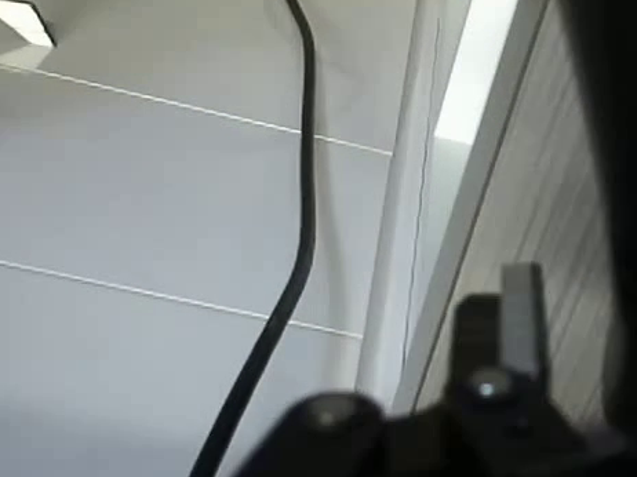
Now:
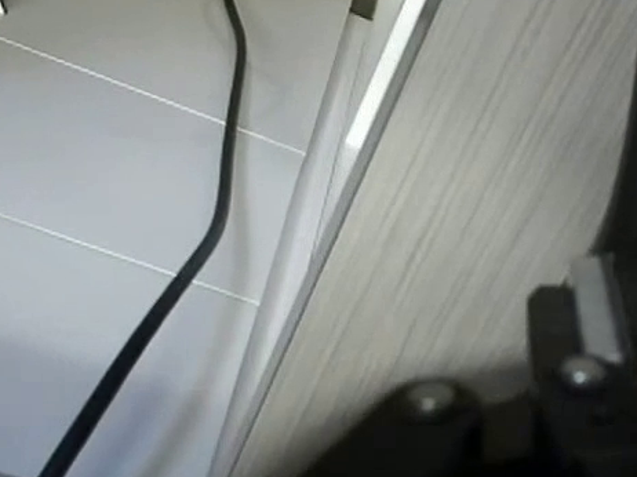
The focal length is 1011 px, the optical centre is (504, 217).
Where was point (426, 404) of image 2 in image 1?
on the gripper
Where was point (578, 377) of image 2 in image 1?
on the gripper
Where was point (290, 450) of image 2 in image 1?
out of view
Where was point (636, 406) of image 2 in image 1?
on the gripper
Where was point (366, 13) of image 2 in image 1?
out of view
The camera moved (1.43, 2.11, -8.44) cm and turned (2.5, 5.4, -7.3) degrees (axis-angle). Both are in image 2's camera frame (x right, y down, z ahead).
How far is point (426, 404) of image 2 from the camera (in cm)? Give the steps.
Match in image 1: it moves with the camera, so can't triangulate
Estimated depth ≈ 11.8 cm
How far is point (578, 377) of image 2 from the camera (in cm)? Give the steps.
Match in image 1: it moves with the camera, so can't triangulate
Estimated depth ≈ 12.7 cm
